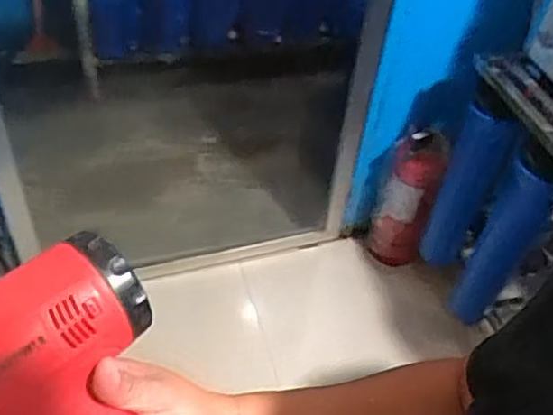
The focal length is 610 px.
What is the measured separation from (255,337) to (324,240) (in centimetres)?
38.7

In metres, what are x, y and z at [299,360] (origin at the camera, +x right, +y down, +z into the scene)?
(0.079, 0.516, 2.062)

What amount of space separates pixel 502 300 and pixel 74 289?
1.552 metres

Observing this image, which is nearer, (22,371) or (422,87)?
(22,371)

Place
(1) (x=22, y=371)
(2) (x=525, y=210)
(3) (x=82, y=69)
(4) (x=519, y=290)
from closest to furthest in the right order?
(1) (x=22, y=371) → (2) (x=525, y=210) → (4) (x=519, y=290) → (3) (x=82, y=69)

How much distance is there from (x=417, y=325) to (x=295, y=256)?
17.48 inches

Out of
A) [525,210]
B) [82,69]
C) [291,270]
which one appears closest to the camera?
[525,210]

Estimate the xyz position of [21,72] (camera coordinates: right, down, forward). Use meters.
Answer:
(-0.891, -0.471, 2.128)

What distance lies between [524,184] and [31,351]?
1248mm

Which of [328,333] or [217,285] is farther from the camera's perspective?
[328,333]

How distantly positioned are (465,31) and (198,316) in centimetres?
107.3

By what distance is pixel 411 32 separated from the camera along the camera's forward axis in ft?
4.620

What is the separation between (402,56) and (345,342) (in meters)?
1.056

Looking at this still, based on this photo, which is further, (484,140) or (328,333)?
(328,333)

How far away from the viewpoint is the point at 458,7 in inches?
55.32

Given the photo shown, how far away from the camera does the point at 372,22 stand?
1.405 metres

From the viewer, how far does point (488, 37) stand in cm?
151.3

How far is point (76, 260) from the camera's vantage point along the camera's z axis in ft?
1.095

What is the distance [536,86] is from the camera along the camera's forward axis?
1387 millimetres

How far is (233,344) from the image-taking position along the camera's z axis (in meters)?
1.921

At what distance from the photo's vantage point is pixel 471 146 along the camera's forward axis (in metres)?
1.428

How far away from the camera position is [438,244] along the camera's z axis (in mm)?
1643

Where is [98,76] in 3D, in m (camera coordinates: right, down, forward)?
(-0.707, -0.522, 2.426)
